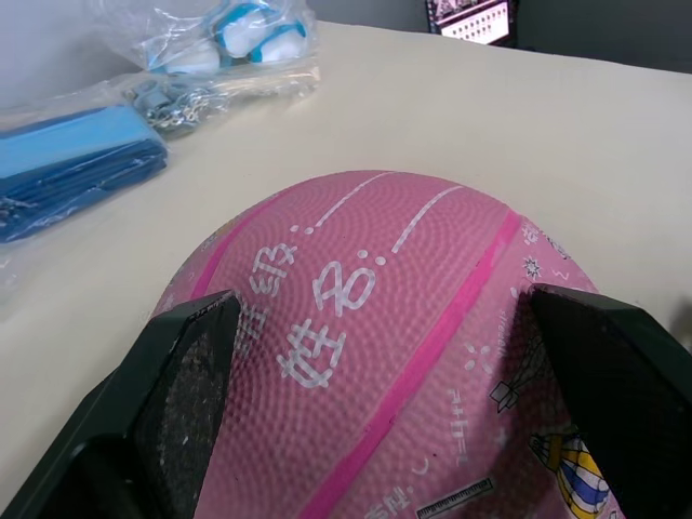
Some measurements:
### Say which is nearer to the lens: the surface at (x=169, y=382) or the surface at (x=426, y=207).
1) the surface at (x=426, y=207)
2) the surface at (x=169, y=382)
2

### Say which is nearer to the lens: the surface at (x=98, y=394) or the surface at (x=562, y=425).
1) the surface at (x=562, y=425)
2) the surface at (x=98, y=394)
2

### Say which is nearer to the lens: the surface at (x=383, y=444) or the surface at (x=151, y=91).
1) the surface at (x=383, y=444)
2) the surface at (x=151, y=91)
1

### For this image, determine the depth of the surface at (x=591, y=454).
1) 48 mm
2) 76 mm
2

